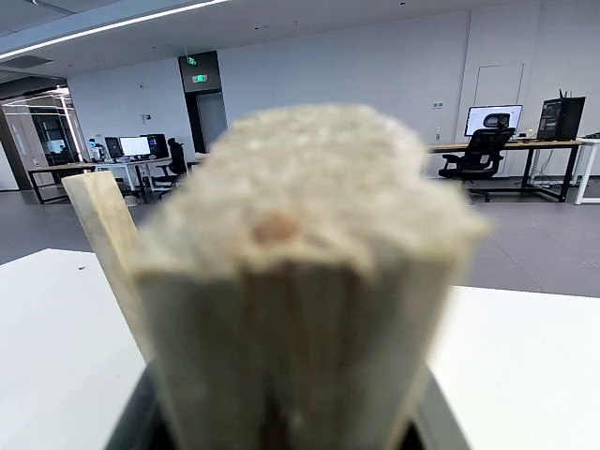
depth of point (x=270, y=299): 2.1 inches
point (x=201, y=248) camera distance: 2.2 inches
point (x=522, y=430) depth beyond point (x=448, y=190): 5.7 inches
